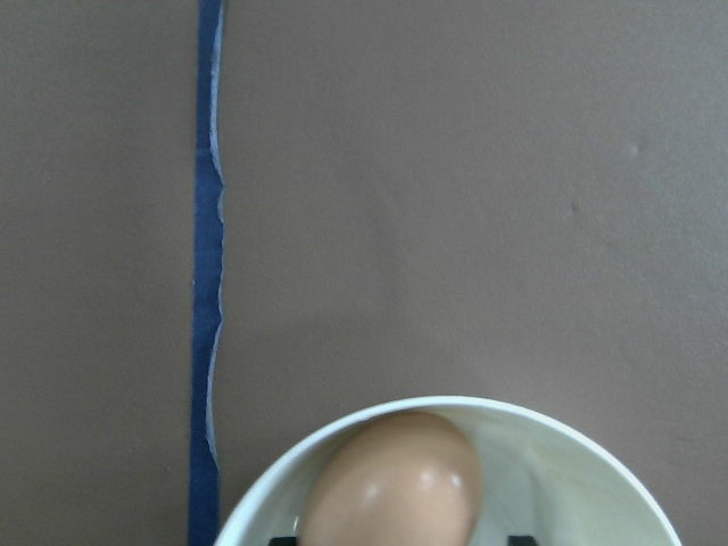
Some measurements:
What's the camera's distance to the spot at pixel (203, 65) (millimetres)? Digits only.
181
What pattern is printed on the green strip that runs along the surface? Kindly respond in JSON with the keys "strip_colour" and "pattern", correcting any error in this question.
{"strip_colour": "dark blue, not green", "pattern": "none visible"}
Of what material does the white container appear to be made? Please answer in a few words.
Apparently plastic or glazed ceramic.
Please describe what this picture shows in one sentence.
The picture shows a brown egg resting in a white, round-rimmed container on a brownish-grey surface, with a dark blue strip running along the surface to the left.
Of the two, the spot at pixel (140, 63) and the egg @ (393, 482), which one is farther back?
spot at pixel (140, 63)
